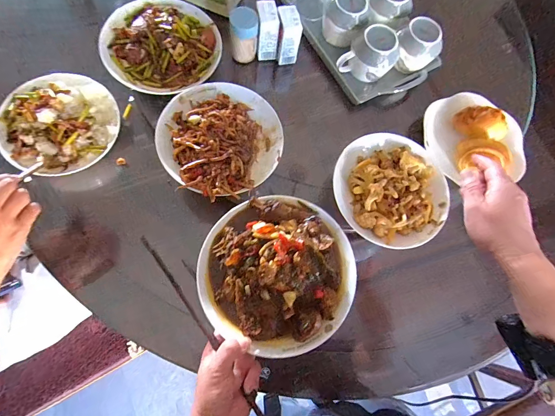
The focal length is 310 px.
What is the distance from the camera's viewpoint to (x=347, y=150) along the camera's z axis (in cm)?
52.6

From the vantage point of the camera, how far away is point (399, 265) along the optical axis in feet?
2.337

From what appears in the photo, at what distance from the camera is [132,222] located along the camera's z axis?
656 millimetres

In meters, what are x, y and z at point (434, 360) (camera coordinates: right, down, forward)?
(0.318, 0.307, 0.625)

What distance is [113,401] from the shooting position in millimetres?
1097

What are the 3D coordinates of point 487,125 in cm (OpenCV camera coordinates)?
(37.9, -14.9, 55.0)

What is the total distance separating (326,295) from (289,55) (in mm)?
433

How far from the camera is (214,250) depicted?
410mm

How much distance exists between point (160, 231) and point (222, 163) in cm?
29.0

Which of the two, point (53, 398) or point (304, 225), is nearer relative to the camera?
point (304, 225)

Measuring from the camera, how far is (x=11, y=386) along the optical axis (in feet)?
2.304

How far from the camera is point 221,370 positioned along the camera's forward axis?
34.6 cm

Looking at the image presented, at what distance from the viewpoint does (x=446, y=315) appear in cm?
62.4

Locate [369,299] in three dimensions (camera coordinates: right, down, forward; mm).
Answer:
(235, 231, 785)

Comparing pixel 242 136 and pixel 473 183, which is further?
pixel 242 136

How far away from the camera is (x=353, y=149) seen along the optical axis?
0.527m

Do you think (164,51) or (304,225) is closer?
(304,225)

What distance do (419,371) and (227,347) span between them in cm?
49.9

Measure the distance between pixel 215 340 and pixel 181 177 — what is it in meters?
0.243

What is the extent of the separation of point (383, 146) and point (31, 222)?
1.838 feet

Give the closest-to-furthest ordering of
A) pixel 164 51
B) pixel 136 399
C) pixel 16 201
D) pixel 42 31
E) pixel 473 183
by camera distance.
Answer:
pixel 473 183
pixel 16 201
pixel 164 51
pixel 42 31
pixel 136 399

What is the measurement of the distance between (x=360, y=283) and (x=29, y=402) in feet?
2.679

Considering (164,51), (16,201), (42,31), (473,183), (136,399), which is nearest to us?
(473,183)
